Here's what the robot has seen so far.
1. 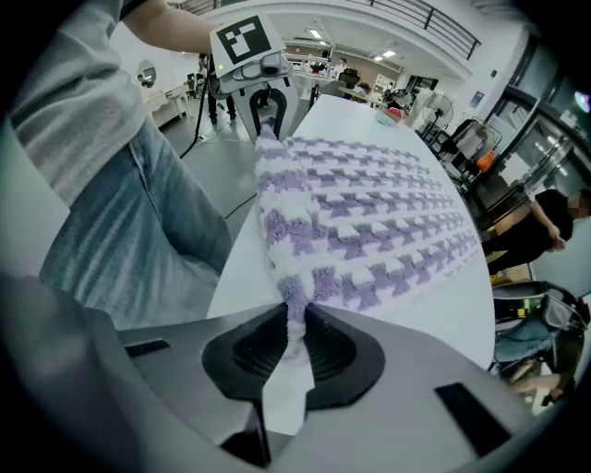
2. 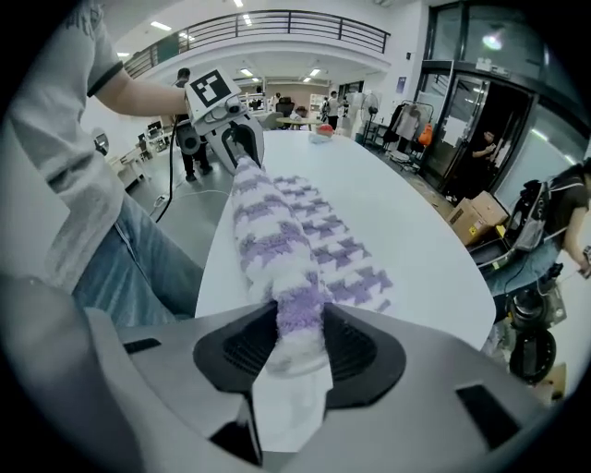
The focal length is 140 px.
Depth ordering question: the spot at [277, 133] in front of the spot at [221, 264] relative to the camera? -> No
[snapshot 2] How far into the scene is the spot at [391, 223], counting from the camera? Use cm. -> 27.2
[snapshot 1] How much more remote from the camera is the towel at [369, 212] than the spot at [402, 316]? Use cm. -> 5.9
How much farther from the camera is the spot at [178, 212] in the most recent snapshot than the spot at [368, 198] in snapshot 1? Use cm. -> 137.9
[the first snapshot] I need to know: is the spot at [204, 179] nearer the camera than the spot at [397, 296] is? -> No
